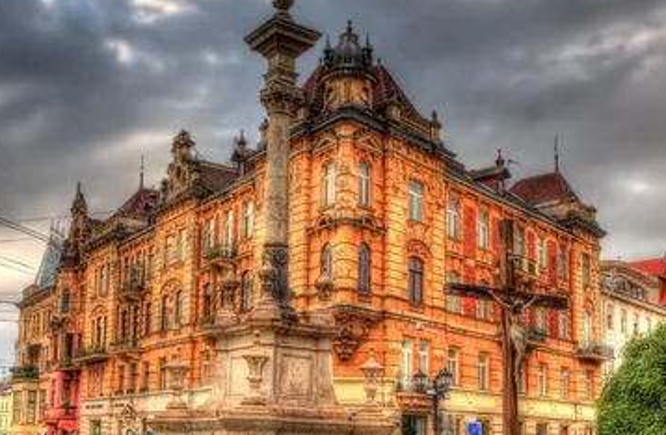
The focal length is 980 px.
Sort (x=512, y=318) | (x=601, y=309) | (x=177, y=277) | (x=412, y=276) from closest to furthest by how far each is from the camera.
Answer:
1. (x=512, y=318)
2. (x=412, y=276)
3. (x=177, y=277)
4. (x=601, y=309)

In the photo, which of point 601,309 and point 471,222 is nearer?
point 471,222

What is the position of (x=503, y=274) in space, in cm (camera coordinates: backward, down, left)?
(-1697, 98, -295)

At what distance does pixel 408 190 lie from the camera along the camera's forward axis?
4440 centimetres

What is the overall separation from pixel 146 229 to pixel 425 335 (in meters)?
23.3

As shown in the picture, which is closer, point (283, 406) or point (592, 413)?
point (283, 406)

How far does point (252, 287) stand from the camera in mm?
48409

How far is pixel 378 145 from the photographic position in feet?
141

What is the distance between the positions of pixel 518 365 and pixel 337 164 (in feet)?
82.8

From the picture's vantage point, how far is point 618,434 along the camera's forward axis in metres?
42.7

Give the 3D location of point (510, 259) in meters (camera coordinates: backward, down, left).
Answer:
(-16.93, 0.72, -3.07)

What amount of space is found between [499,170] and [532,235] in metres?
4.44

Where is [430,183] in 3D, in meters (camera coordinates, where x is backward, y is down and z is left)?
(-46.03, -1.62, -4.59)

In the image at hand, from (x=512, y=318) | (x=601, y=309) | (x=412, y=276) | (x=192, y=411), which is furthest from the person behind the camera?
(x=601, y=309)

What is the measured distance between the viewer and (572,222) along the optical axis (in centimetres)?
5850

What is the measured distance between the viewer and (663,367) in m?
42.5

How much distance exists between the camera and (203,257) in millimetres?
52477

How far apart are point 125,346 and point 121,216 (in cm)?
1032

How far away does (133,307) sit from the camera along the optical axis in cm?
6198

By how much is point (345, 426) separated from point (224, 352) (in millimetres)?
3068

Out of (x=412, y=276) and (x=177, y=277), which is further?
(x=177, y=277)

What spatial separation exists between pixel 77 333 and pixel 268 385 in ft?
178

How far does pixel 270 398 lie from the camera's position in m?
19.7
